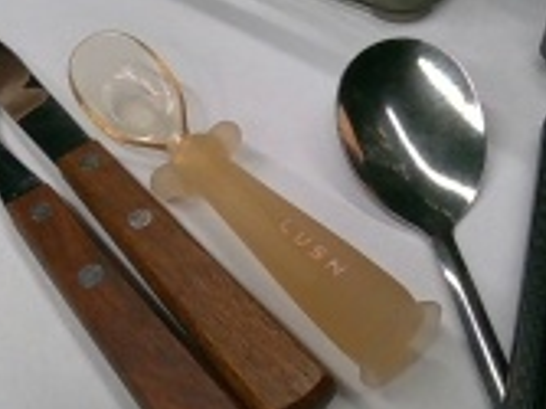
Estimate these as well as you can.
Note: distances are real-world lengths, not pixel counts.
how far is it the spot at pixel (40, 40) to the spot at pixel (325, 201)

Approx. 4.9 in.

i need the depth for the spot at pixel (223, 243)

Approx. 6.7 in.

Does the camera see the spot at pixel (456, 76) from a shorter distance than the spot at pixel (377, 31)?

Yep.

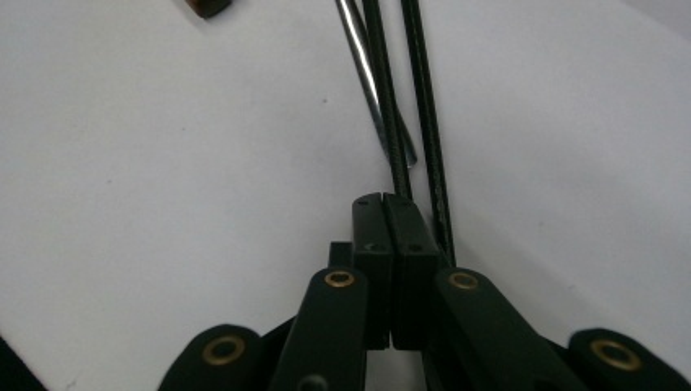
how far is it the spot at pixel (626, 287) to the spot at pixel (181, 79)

Approx. 6.3 in.

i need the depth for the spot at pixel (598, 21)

Approx. 5.2 in.

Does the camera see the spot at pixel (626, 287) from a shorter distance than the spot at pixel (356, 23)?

Yep.

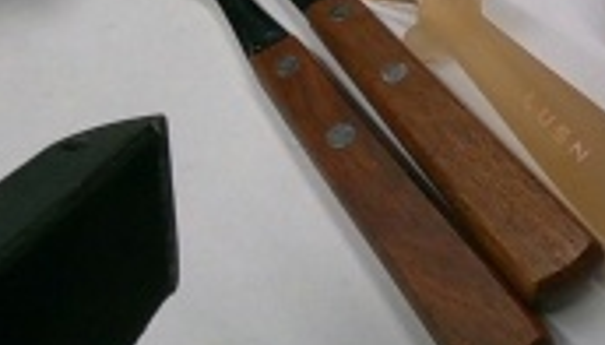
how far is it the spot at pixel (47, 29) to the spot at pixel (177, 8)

Approx. 1.5 in.

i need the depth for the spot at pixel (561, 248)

Approx. 5.1 in.

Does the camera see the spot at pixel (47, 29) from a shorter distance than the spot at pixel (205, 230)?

Nope.

